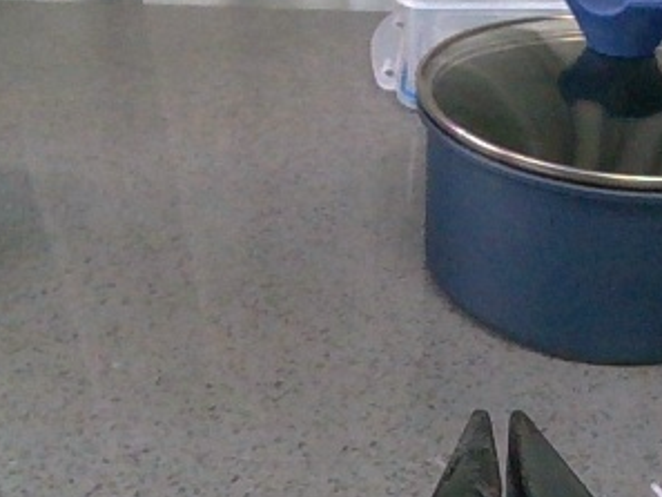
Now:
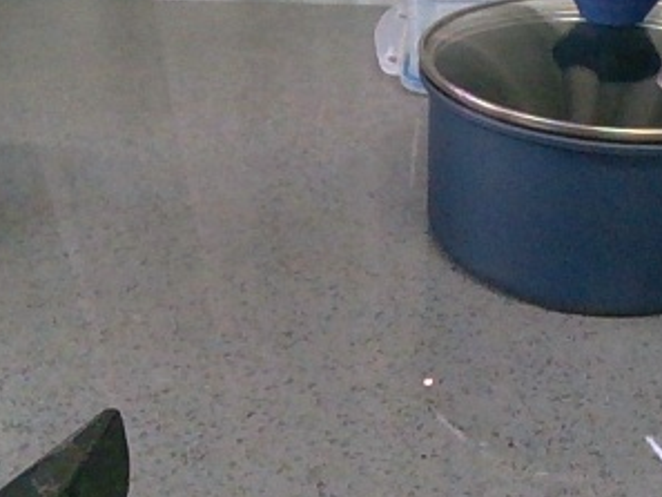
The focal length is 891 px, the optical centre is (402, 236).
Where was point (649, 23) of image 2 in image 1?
[659, 47]
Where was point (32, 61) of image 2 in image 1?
[15, 72]
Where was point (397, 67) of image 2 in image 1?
[394, 82]
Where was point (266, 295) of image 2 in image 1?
[254, 339]
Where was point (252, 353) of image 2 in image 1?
[239, 407]
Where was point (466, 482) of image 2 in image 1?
out of view
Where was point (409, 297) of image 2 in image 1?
[404, 342]
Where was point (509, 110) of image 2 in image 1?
[512, 152]
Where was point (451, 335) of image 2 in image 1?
[449, 386]
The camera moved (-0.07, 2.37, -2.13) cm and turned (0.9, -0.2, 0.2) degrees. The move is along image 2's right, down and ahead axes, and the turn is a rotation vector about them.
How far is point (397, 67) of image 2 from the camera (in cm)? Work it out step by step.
Match in image 1: (394, 82)
Lens distortion: small
With the camera's turn undone = (394, 82) rotated by (-0.9, 0.2, -0.2) degrees = (397, 96)
Parallax in y = 96 - 67 = 29 px
Pixels from centre = 96 - 236 = -140 px
Depth = (focal length × move down - pixels from centre × move ahead) / parallax = (891 × 2.37 - (-140) × (-2.13)) / 29 = (2111.67 - 298.2) / 29 = 1813.47 / 29 = 62.5 cm
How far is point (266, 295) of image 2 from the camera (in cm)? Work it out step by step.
Match in image 1: (254, 339)
Lens distortion: small
With the camera's turn undone = (254, 339) rotated by (-0.9, 0.2, -0.2) degrees = (257, 354)
Parallax in y = 354 - 295 = 59 px
Pixels from centre = 354 - 236 = 118 px
Depth = (focal length × move down - pixels from centre × move ahead) / parallax = (891 × 2.37 - 118 × (-2.13)) / 59 = (2111.67 - (-251.34)) / 59 = 2363.01 / 59 = 40.1 cm
